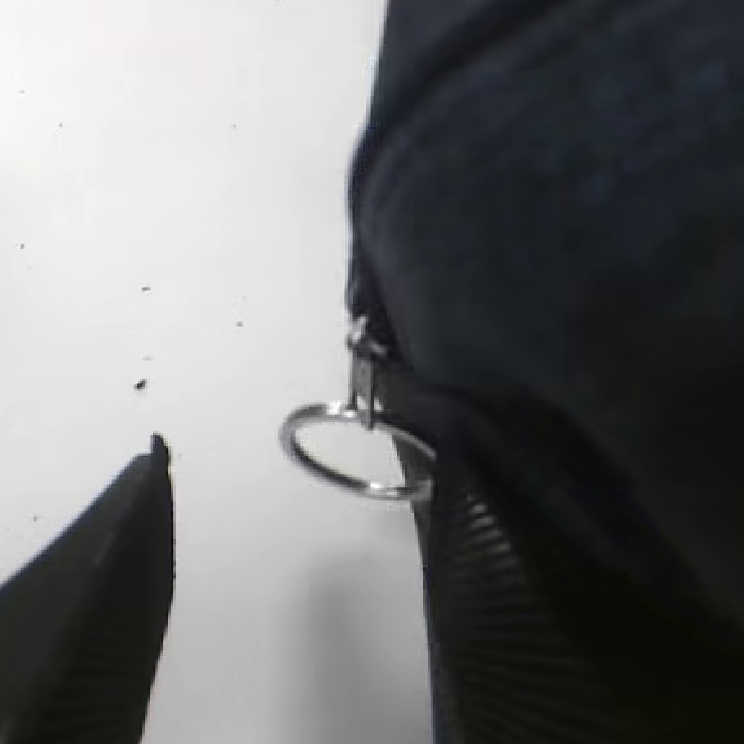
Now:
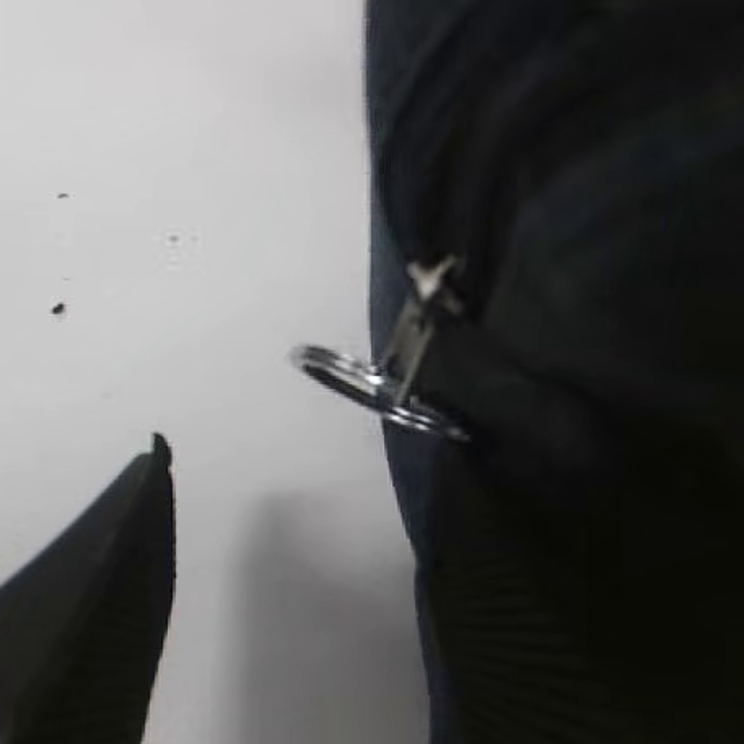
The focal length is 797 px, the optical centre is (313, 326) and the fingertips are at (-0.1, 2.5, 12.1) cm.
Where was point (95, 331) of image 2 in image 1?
[169, 404]
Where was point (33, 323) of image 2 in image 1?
[118, 397]
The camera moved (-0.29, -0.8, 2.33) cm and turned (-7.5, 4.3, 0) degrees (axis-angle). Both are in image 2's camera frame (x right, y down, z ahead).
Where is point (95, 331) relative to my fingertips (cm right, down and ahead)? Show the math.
Same point in image 1: (169, 404)
Lens distortion: small
Corrected for the turn = (169, 404) rotated by (7.5, -4.3, 0) degrees = (107, 300)
Parallax in y = 300 - 331 = -31 px
Pixels from centre = 300 - 326 = -26 px
Depth = (focal length × move down - pixels from centre × move ahead) / parallax = (797 × (-0.8) - (-26) × 2.33) / (-31) = (-637.6 - (-60.58)) / (-31) = -577.02 / (-31) = 18.6 cm
Right of the camera = (x - centre x) × depth / focal length = (95 - 313) × 18.6 / 797 = -5.1 cm
Down from the camera = (y - centre y) × depth / focal length = (331 - 326) × 18.6 / 797 = 0.1 cm
From the fingertips = (right, down, depth) - fingertips = (-5.1, 0.1, 18.6) - (-0.1, 2.5, 12.1) = (-5.0, -2.4, 6.5) cm
Between the fingers? no
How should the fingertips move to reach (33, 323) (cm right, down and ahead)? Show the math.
Same point in image 1: (118, 397)
Lens distortion: small
Corrected for the turn = (118, 397) rotated by (7.5, -4.3, 0) degrees = (54, 293)
Parallax in y = 293 - 323 = -30 px
Pixels from centre = 293 - 326 = -33 px
Depth = (focal length × move down - pixels from centre × move ahead) / parallax = (797 × (-0.8) - (-33) × 2.33) / (-30) = (-637.6 - (-76.89)) / (-30) = -560.71 / (-30) = 18.7 cm
Right of the camera = (x - centre x) × depth / focal length = (33 - 313) × 18.7 / 797 = -6.6 cm
Down from the camera = (y - centre y) × depth / focal length = (323 - 326) × 18.7 / 797 = -0.1 cm
From the fingertips = (right, down, depth) - fingertips = (-6.6, -0.1, 18.7) - (-0.1, 2.5, 12.1) = (-6.5, -2.6, 6.6) cm
Between the fingers? no
